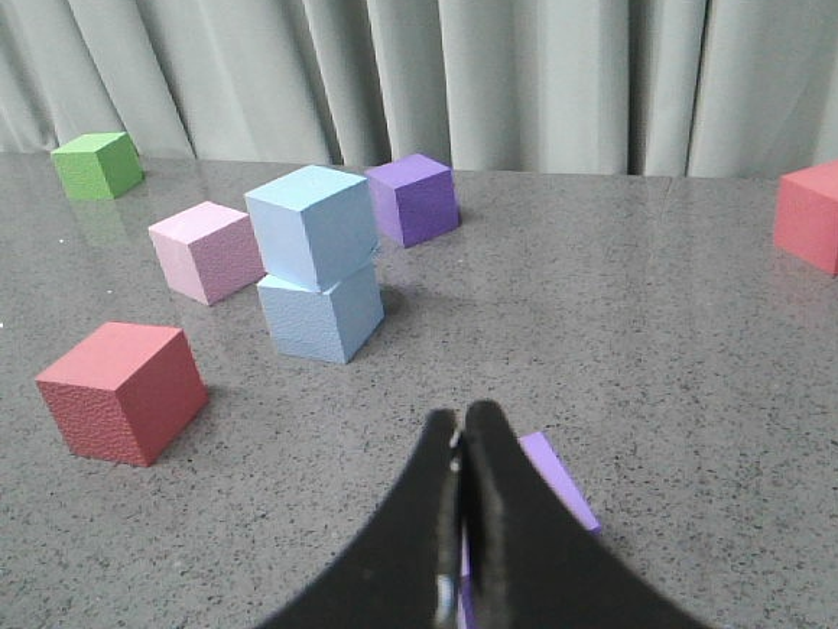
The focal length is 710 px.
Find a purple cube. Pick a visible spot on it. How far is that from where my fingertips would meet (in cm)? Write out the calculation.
Where the fingertips would meet: at (476, 460), depth ~ 11.7 cm
Purple cube: at (415, 206), depth ~ 63.6 cm
Ahead = object depth - fingertip depth = 63.6 - 11.7 = 51.9 cm
Right of the fingertips ~ -4.1 cm
Down from the fingertips ~ -8.5 cm
Total distance = sqrt(ahead**2 + right**2 + down**2) = sqrt(51.9**2 + (-4.1)**2 + (-8.5)**2) = 52.8 cm
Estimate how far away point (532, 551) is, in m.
0.073
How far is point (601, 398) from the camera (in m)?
0.443
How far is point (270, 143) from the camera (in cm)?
88.2
